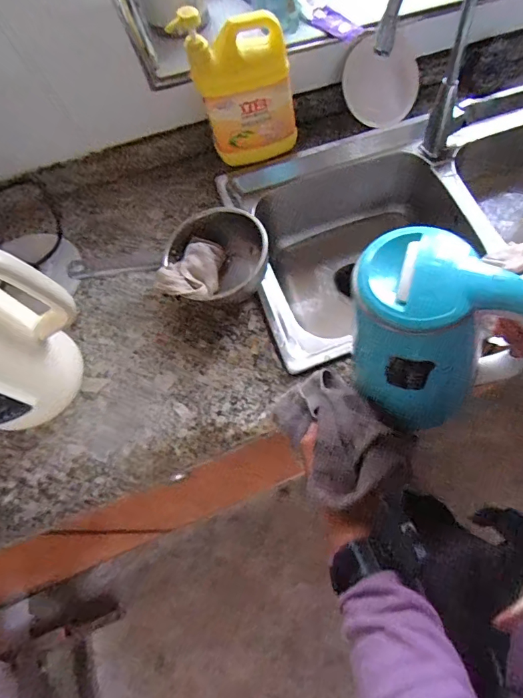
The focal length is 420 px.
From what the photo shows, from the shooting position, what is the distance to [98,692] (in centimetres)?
124.3

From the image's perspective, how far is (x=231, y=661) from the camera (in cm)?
121.9

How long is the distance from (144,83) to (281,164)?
25.0 cm

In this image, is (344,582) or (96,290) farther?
(96,290)

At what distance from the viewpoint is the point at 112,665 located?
125.8cm

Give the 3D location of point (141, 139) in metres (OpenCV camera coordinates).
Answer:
(-0.198, -0.383, 0.821)

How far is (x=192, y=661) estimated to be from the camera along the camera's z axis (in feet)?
4.07

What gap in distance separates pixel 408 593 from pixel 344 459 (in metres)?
0.13

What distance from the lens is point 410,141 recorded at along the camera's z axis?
0.78 m

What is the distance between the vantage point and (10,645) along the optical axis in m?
1.20

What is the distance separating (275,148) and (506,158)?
48.3 centimetres

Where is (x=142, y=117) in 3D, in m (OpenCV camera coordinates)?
(-0.189, -0.405, 0.784)

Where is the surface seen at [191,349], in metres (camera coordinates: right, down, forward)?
(-0.089, -0.002, 0.673)

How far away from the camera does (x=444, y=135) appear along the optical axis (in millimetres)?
774

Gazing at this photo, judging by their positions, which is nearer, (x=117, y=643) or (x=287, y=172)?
(x=287, y=172)

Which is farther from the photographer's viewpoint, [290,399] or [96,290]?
[96,290]

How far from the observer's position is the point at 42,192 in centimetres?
82.7

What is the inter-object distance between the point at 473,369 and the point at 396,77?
627 millimetres

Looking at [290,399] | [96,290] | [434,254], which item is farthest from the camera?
[96,290]

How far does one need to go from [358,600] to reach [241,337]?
1.301ft

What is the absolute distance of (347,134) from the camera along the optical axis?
0.80 meters

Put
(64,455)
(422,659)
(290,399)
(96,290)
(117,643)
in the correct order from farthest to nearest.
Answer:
(117,643) → (96,290) → (64,455) → (290,399) → (422,659)

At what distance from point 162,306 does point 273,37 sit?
0.44 m
